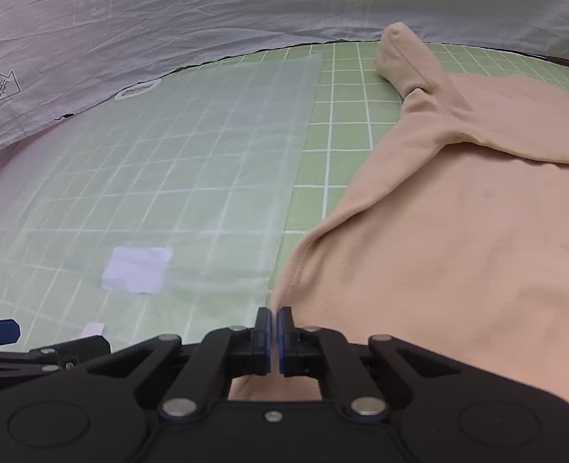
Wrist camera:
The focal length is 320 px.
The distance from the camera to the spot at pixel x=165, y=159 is 315 mm.
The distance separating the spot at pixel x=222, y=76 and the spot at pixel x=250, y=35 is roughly 132 mm.
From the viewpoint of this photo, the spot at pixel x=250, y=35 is 495 mm away.
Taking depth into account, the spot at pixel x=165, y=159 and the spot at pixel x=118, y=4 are 397 mm apart.
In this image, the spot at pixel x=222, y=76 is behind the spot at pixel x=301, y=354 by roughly 349 mm.
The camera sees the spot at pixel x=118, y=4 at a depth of 423 mm.
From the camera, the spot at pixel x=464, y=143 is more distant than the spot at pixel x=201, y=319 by 59 mm.
